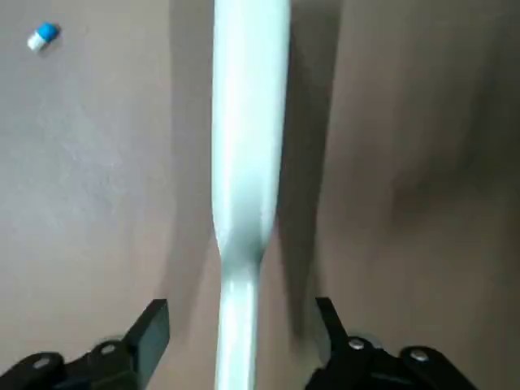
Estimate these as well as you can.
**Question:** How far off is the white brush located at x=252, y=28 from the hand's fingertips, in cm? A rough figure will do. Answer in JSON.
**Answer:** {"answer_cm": 13}

